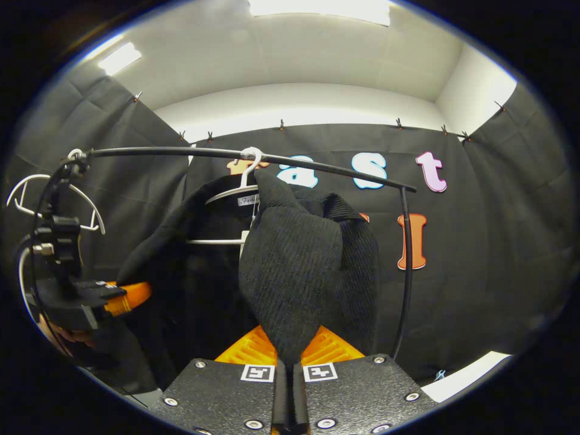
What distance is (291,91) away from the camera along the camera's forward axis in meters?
1.92

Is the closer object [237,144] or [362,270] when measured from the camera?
[362,270]

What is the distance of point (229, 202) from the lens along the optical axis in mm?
345

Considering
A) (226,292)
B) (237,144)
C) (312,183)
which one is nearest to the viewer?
(226,292)

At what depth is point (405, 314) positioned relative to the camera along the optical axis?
13.28 inches

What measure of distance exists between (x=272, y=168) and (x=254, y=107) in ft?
4.17

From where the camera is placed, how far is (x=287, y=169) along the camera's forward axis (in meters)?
1.03

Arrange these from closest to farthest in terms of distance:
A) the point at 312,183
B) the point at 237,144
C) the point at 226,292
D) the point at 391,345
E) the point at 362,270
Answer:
1. the point at 362,270
2. the point at 226,292
3. the point at 391,345
4. the point at 312,183
5. the point at 237,144

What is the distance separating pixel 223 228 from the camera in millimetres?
335

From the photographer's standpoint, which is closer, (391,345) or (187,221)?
(187,221)

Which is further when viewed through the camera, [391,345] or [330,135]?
[330,135]

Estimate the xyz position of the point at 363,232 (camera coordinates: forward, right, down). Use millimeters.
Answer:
(221, 89, 20)

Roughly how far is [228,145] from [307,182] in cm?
68.4

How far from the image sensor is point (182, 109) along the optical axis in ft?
6.37

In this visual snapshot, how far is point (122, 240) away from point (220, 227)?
2.659 ft

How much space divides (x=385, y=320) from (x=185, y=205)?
0.87 metres

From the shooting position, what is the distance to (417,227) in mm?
745

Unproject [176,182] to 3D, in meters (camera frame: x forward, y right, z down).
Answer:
(1.098, -0.745, -0.266)

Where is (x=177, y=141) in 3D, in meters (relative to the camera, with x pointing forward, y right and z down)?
(1.131, -0.816, -0.643)

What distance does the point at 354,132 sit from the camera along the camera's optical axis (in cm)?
99.7

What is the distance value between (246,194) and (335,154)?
2.620 feet

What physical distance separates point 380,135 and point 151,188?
1.38m

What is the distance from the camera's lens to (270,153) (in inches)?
43.08
